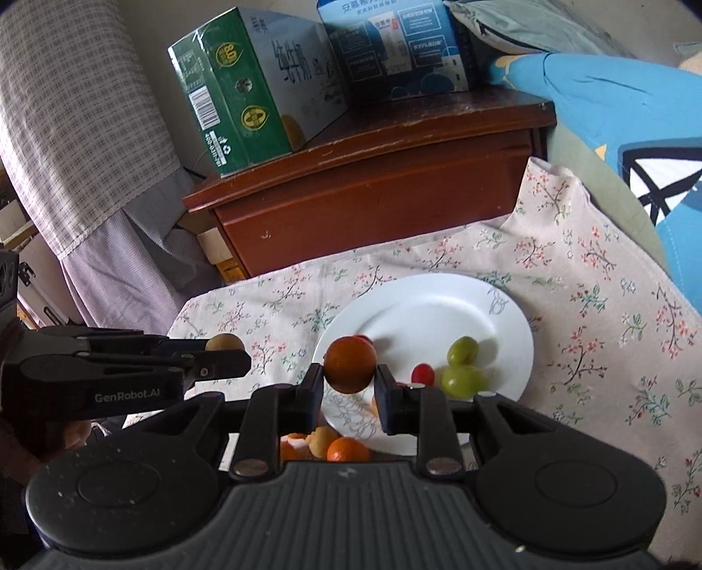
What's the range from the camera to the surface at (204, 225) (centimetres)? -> 64.6
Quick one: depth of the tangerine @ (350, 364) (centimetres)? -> 13.8
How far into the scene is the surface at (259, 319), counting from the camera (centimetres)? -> 42.5
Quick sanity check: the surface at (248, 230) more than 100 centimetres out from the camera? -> No
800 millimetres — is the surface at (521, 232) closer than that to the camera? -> Yes
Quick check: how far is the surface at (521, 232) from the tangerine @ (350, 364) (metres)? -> 0.341
